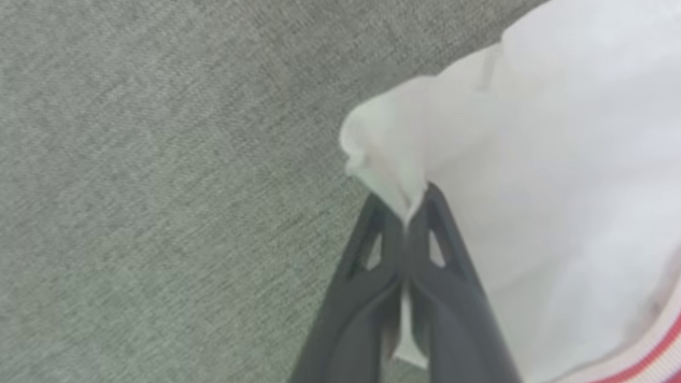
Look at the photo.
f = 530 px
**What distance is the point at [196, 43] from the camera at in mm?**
Approximately 143 mm.

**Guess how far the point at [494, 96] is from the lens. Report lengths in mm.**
Approximately 135 mm.

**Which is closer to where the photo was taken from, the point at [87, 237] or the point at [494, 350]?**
The point at [494, 350].

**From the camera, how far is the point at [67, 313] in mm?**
Approximately 157 mm.

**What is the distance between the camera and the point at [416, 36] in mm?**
Approximately 134 mm.

